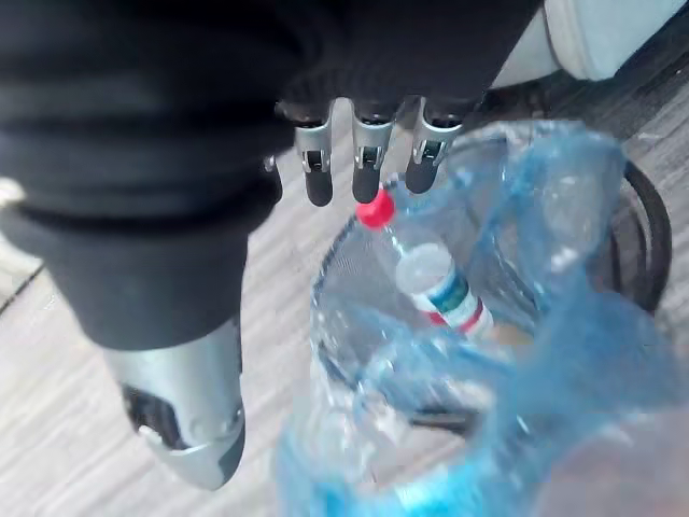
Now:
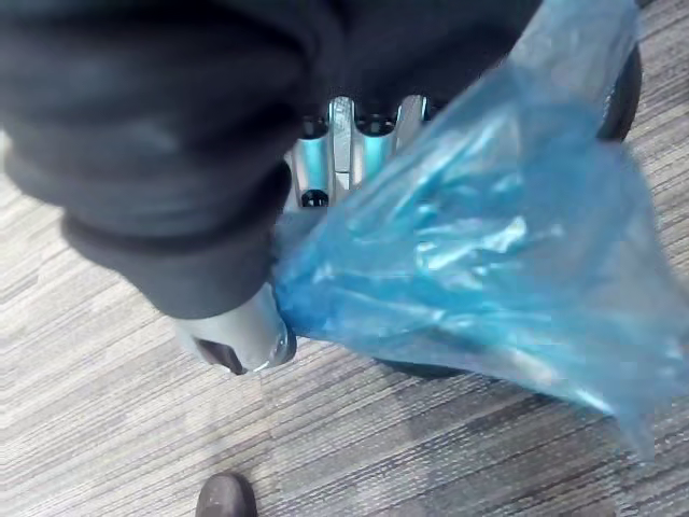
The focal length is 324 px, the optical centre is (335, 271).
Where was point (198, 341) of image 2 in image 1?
on the gripper
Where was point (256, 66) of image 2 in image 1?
on the gripper
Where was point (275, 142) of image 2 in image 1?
on the gripper
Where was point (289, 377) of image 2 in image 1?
out of view
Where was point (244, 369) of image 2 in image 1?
on the gripper
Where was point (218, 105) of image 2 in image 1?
on the gripper
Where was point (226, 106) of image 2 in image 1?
on the gripper
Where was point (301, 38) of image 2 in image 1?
on the gripper
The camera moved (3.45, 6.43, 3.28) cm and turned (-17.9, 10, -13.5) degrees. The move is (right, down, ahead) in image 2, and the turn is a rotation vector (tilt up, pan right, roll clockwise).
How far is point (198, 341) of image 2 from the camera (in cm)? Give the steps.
Match in image 1: it moves with the camera, so can't triangulate
Estimated depth ≈ 9.4 cm
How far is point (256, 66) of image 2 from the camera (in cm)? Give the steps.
Match in image 1: it moves with the camera, so can't triangulate
Estimated depth ≈ 5.9 cm
